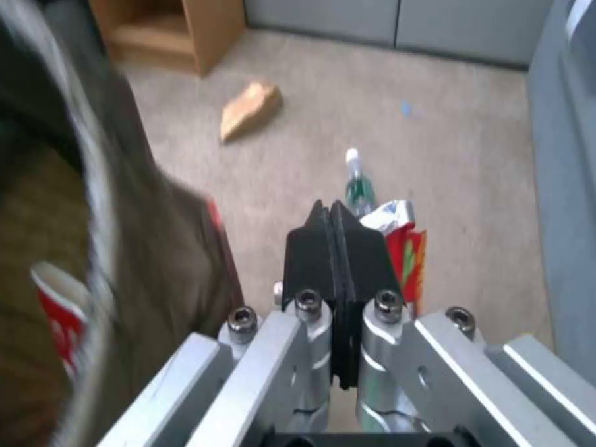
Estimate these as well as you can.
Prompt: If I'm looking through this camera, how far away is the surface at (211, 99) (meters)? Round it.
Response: 0.98 m

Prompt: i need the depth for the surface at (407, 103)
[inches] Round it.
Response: 36 in

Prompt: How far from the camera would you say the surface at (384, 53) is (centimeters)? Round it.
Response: 107 cm

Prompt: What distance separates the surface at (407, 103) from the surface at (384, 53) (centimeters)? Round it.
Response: 23 cm

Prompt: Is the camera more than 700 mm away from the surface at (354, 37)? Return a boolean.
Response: True

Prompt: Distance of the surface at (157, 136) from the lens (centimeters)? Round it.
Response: 90 cm

